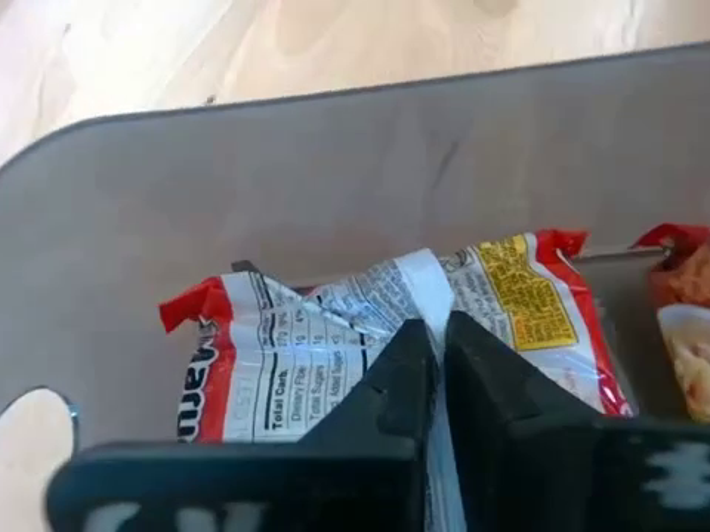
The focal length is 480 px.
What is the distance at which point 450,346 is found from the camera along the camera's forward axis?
0.303 feet

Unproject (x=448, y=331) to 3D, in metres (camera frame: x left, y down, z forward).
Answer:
(-0.019, 0.013, 0.098)

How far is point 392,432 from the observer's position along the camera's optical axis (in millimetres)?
60

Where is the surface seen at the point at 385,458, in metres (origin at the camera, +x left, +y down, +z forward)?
(-0.002, 0.014, 0.036)

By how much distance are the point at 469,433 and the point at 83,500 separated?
0.182 ft

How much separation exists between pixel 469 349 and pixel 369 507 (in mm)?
54

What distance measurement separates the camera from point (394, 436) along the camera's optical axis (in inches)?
2.32

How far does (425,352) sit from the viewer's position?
0.09m

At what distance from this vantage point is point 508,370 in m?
0.08

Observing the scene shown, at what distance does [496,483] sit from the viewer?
0.07 m

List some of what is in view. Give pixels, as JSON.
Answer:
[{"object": "red packet", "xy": [312, 355]}]

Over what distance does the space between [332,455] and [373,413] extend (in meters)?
0.03

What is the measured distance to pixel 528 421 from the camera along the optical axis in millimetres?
61

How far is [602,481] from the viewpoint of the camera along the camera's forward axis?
0.127 feet
